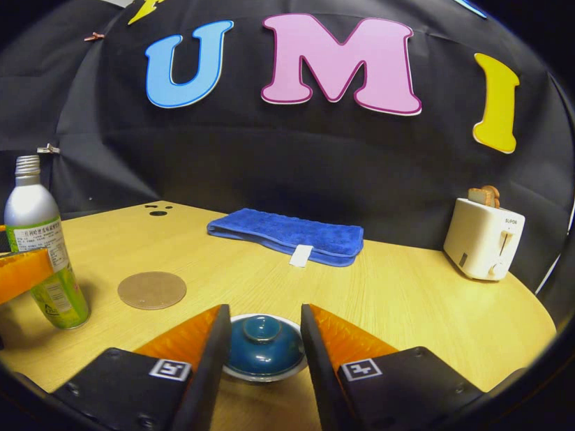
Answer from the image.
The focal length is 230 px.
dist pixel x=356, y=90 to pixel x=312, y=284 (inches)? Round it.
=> Approx. 18 in.
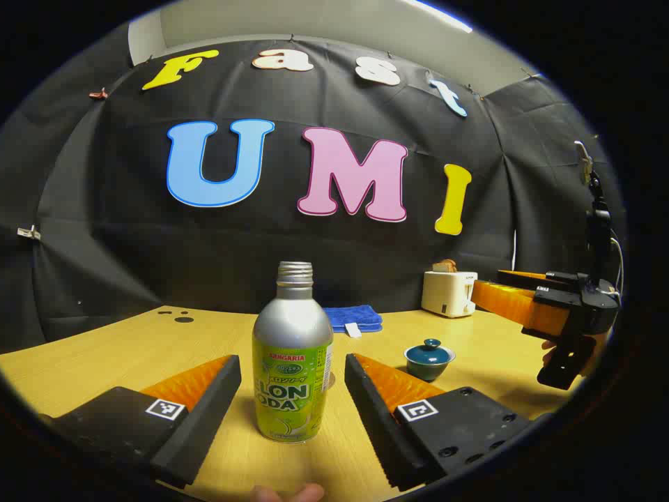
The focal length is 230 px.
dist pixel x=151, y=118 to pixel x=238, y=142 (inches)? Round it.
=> Approx. 13 in.
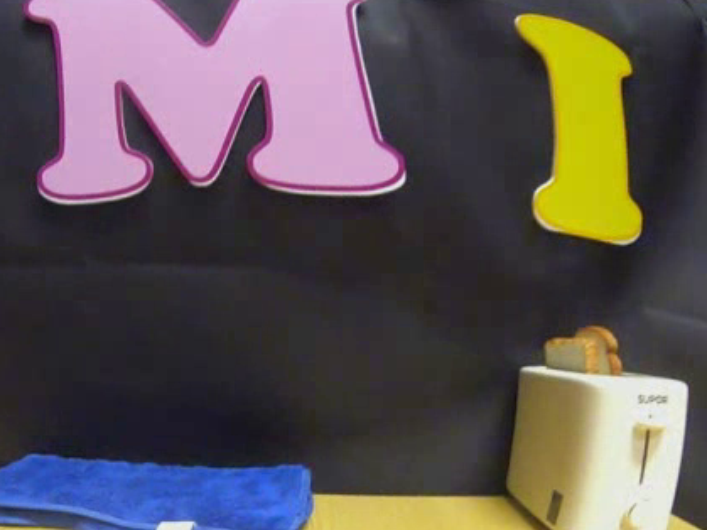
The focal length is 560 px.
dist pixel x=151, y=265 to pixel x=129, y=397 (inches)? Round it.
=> Approx. 6 in.
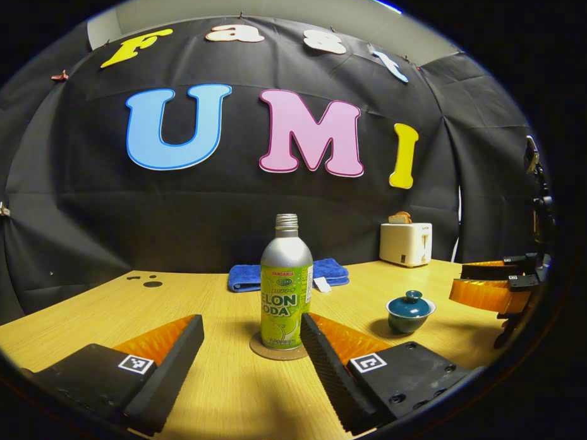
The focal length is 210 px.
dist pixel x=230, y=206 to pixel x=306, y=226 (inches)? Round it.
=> Approx. 8 in.
